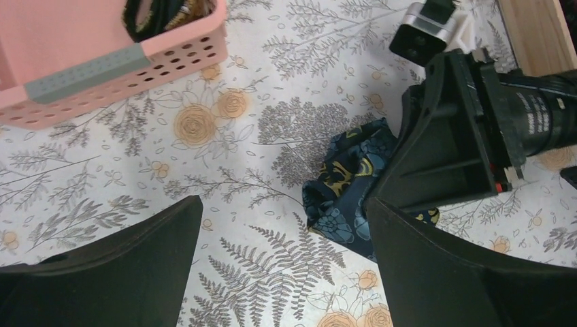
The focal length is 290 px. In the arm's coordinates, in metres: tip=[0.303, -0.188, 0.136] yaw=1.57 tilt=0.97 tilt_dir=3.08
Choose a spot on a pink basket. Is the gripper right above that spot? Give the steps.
Pink basket: at (136, 61)
Where the gripper would land: (276, 199)
Error right in the picture ≈ -0.098 m
Error up in the picture ≈ 0.094 m
Picture right, in the arm's axes = (cos(yaw), sin(yaw)) = (cos(1.57), sin(1.57)) = (0.001, 1.000)
Picture up, in the arm's axes = (-sin(yaw), cos(yaw)) = (-1.000, 0.001)
Move = error right × picture right + error up × picture up = -0.098 × (0.001, 1.000) + 0.094 × (-1.000, 0.001) = (-0.094, -0.098) m
New position = tip + move = (0.303, -0.188) + (-0.094, -0.098) = (0.209, -0.286) m
Length of the move = √((-0.094)² + (-0.098)²) = 0.136 m
Lined up (within 0.02 m)? 0.136 ≥ 0.02, so no
